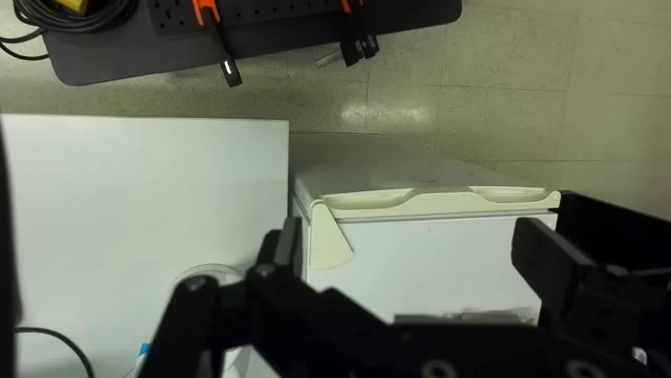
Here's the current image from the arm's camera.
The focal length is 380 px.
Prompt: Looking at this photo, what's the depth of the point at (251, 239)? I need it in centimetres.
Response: 75.4

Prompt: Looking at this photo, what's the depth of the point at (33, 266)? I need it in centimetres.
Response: 67.2

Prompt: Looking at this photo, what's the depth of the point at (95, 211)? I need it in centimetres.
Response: 67.5

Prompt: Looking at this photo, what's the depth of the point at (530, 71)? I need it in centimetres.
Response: 168.9

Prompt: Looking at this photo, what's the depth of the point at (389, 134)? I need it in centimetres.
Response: 158.7

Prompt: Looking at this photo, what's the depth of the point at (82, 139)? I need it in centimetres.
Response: 64.5

